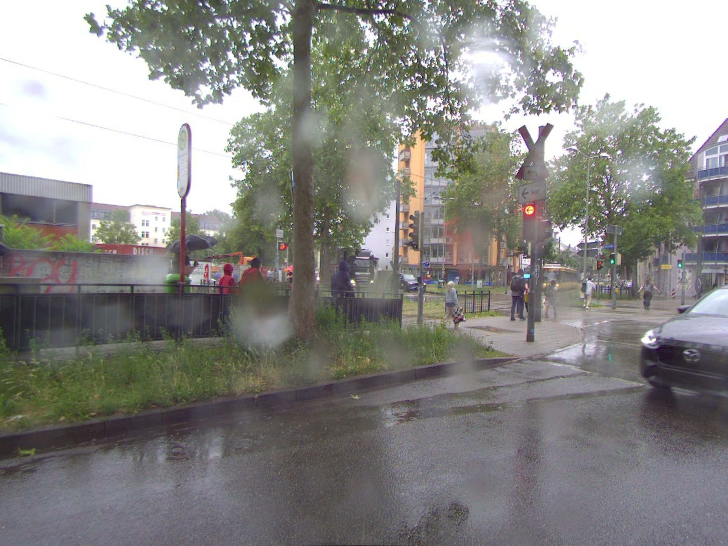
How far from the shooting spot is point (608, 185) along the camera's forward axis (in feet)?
122

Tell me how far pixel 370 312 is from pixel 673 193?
35533 mm

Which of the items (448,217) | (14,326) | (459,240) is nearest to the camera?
(14,326)

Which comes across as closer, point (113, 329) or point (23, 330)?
point (23, 330)

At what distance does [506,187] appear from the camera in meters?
10.9

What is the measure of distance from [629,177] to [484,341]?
106 feet

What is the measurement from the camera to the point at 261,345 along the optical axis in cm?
638

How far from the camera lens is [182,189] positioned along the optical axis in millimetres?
7202

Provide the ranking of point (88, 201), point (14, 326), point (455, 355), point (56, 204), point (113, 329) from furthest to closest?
1. point (56, 204)
2. point (88, 201)
3. point (455, 355)
4. point (113, 329)
5. point (14, 326)

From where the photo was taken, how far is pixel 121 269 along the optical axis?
17.4 metres

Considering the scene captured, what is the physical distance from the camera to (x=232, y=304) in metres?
6.49

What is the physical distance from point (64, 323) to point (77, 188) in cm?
1732

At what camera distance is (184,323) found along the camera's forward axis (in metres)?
7.36

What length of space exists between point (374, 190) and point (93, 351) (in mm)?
26256

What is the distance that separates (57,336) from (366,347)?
4.40 metres

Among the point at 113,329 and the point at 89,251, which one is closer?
the point at 113,329

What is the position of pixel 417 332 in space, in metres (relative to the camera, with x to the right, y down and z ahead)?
(1.05, 1.13, 8.92)

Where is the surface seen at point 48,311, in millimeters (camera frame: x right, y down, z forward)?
(-4301, 509, 6059)

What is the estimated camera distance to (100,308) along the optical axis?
651cm

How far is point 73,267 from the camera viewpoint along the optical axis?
15781 mm

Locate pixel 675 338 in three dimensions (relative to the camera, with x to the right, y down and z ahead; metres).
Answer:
(4.10, 0.83, 5.94)

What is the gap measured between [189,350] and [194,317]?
85 cm
